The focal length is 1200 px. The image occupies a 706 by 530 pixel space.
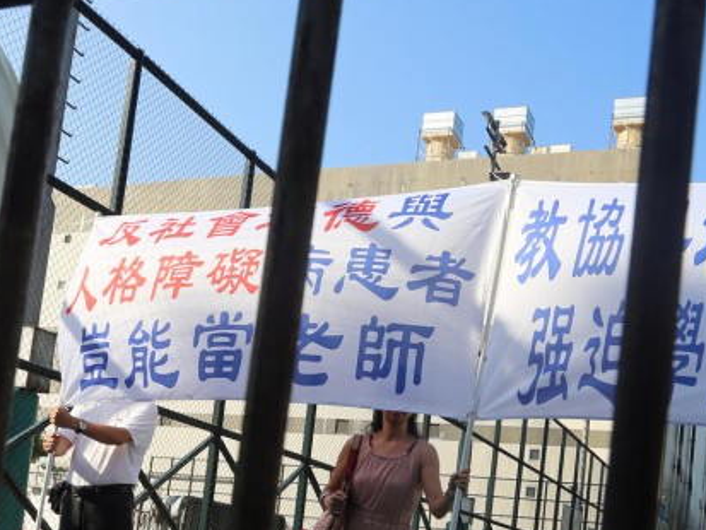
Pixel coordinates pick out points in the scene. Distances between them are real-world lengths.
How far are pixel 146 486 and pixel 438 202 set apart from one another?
3944 millimetres

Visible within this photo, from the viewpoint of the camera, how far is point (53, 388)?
24.7 ft

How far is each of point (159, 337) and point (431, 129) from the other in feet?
149

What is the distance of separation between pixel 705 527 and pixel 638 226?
3012 inches

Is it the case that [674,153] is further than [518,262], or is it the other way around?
[518,262]

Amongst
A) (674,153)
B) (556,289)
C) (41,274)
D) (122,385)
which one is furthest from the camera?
(41,274)

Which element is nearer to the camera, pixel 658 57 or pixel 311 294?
pixel 658 57

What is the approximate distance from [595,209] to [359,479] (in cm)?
158

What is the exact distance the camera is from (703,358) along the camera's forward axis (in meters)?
4.61

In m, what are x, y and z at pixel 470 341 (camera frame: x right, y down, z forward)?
(0.46, 0.30, 4.77)

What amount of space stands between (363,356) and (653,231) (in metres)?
4.35

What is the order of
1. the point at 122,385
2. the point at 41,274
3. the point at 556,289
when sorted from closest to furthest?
the point at 556,289 → the point at 122,385 → the point at 41,274

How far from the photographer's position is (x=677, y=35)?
0.72m

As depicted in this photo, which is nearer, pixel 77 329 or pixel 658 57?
pixel 658 57

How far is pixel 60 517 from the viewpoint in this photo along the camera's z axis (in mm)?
5975

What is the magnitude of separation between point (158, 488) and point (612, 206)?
15.5 feet

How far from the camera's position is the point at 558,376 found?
463 cm

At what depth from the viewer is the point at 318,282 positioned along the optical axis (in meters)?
5.30

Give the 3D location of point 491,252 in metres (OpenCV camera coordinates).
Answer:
(0.55, -0.05, 4.86)

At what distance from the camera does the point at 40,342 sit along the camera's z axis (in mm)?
7772

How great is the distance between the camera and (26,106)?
0.90 m

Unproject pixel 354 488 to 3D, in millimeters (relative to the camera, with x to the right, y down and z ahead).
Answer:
(7, 998, 5323)

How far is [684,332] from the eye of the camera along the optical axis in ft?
15.6
